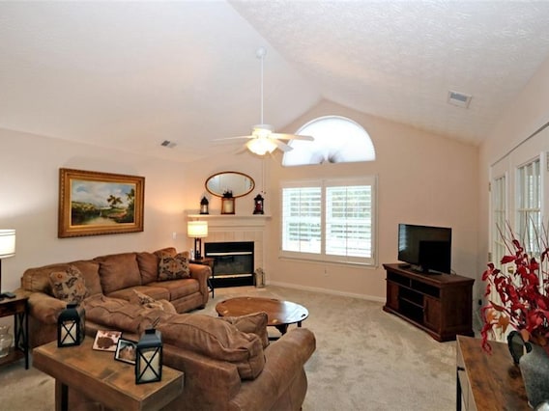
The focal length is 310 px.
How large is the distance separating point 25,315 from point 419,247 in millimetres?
4872

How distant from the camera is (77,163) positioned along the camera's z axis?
4.45m

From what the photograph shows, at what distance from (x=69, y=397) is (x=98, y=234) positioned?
9.59ft

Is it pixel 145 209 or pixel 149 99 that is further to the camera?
pixel 145 209

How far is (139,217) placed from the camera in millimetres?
5376

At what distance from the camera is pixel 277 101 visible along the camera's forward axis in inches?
209

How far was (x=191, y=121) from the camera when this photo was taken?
4936 mm

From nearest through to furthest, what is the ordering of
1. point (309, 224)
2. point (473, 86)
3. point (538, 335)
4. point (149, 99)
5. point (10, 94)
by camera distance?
point (538, 335)
point (473, 86)
point (10, 94)
point (149, 99)
point (309, 224)

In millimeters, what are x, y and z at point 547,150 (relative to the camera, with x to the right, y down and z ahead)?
(1676, -341, 1917)

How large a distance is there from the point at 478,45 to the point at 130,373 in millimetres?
2880

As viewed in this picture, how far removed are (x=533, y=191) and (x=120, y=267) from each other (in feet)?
15.7

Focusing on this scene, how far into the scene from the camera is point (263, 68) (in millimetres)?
4264

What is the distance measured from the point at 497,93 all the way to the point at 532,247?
4.33 feet

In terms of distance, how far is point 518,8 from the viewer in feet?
5.27

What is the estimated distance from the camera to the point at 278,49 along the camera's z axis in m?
3.89

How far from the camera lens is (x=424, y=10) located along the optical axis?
75.0 inches

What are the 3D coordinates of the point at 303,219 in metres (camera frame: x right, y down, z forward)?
(0.59, 0.28, 6.20)

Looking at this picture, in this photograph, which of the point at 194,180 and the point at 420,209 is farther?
the point at 194,180

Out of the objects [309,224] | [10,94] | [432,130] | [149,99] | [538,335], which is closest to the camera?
[538,335]

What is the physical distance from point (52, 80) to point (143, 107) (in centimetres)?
112

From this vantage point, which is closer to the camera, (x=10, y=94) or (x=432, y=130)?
(x=10, y=94)

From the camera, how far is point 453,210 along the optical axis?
192 inches

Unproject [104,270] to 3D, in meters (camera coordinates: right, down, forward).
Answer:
(-2.39, 0.92, 4.30)
